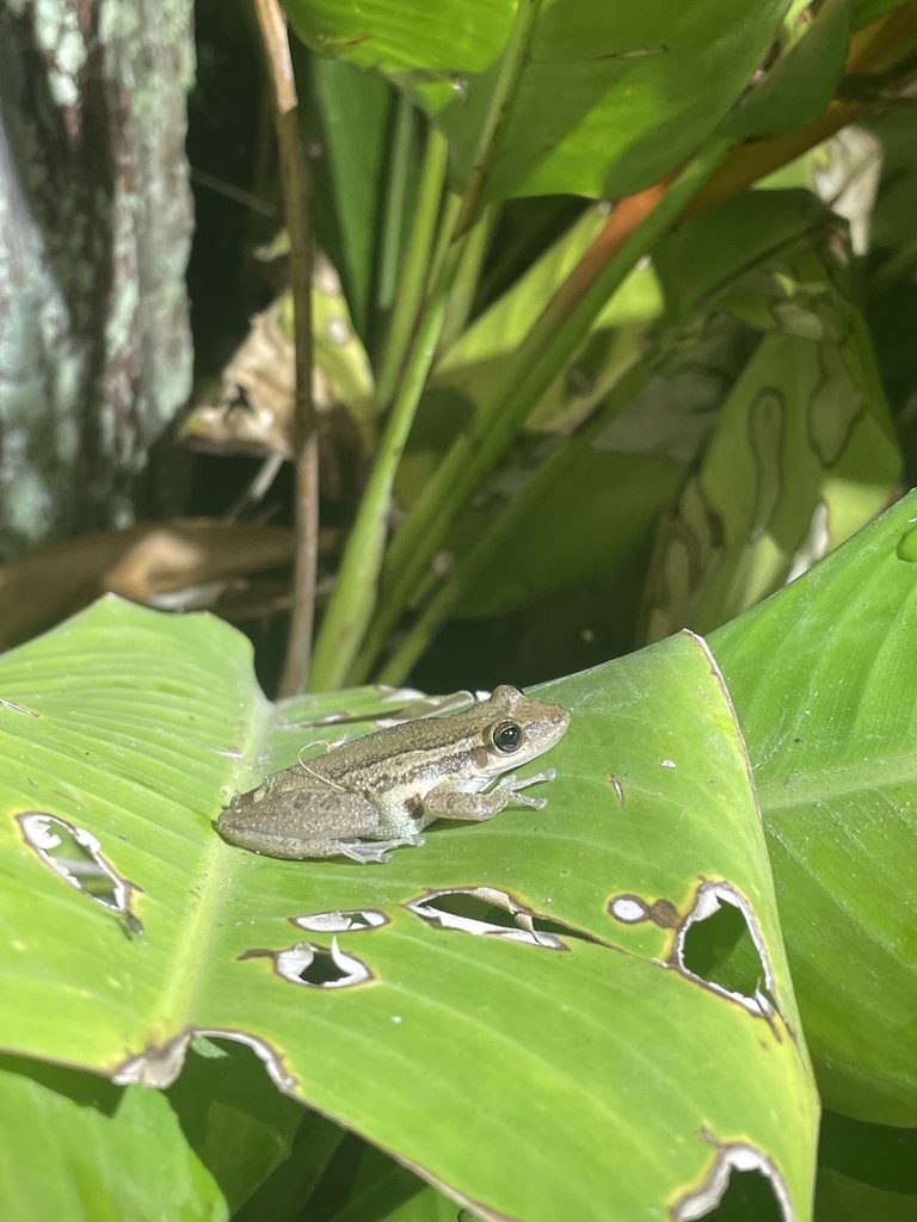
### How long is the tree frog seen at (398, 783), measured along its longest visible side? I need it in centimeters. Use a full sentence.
From one end to the other, the tree frog seen at (398, 783) is roughly 3.8 centimeters.

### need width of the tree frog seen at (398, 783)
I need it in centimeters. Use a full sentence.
From the image, the width of the tree frog seen at (398, 783) is estimated at 1.2 centimeters.

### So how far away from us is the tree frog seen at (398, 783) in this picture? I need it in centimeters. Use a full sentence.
The tree frog seen at (398, 783) is at a depth of 11.6 centimeters.

